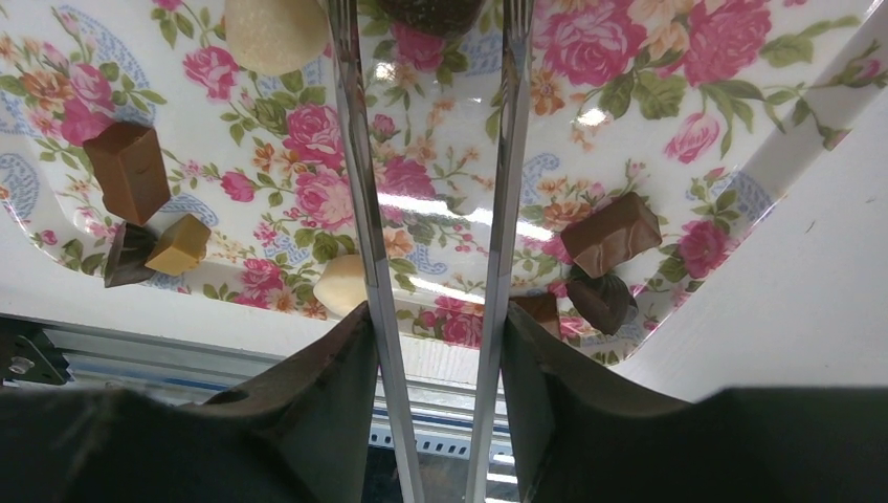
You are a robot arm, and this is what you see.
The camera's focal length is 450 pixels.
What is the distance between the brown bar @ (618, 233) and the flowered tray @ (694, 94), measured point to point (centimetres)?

About 5.5 cm.

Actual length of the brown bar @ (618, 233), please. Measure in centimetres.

About 3.5 cm.

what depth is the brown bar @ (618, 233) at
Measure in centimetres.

About 17.7 cm.

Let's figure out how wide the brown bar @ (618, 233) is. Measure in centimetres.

About 2.2 cm.

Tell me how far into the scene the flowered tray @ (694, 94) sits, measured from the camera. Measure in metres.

About 0.151 m.

